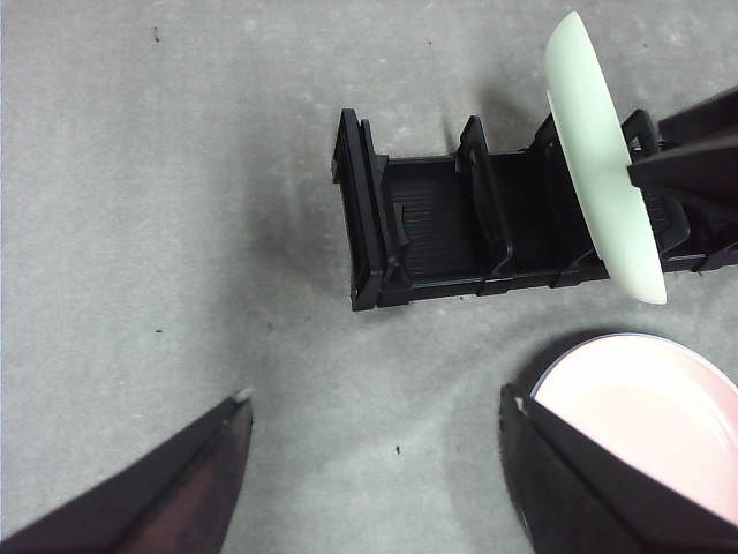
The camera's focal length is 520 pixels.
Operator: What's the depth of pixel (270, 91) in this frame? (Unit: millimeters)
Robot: 440 millimeters.
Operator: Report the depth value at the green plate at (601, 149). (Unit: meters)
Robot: 0.280 meters.
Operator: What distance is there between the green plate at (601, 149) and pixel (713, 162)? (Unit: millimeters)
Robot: 61 millimeters.
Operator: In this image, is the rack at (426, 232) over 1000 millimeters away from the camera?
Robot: No.
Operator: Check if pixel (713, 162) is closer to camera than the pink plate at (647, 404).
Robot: Yes.
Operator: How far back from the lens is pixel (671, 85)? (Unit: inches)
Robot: 20.4 inches.
